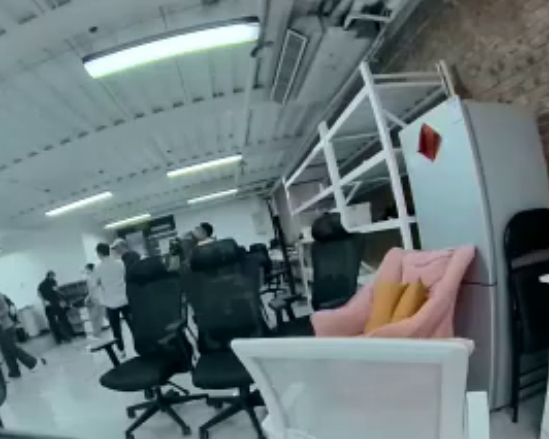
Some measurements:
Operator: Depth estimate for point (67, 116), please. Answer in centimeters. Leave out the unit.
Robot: 300.4
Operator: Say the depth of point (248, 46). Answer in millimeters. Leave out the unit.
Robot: 3003
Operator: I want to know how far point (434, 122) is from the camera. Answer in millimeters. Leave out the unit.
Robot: 1561
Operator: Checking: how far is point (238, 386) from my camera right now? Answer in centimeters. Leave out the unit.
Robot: 141.3
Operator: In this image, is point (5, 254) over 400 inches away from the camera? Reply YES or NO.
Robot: NO
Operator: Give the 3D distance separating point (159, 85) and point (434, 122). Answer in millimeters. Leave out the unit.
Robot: 2726
